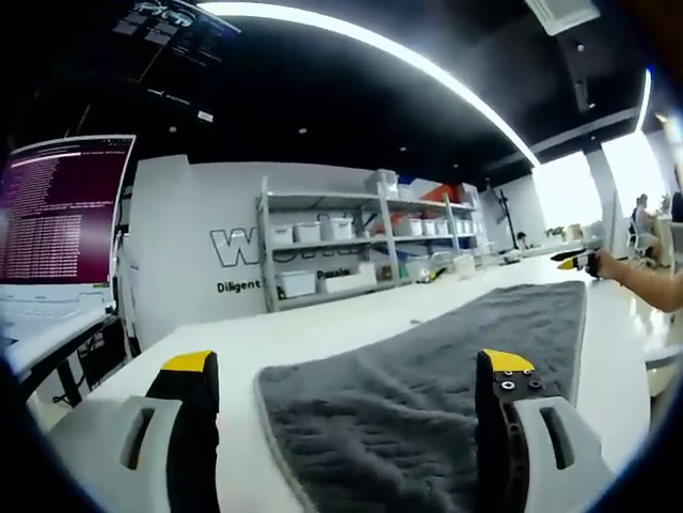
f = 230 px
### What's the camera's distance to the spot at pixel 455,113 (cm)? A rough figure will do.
The spot at pixel 455,113 sits about 251 cm away.

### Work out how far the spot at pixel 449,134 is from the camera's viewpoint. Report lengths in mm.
Roughly 2986 mm from the viewpoint.

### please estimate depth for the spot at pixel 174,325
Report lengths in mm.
1948 mm, roughly.

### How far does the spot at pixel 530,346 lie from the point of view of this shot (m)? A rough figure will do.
Around 0.20 m.

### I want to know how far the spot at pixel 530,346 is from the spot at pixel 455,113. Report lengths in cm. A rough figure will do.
Best guess: 342 cm.

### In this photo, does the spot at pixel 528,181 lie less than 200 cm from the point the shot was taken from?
nope

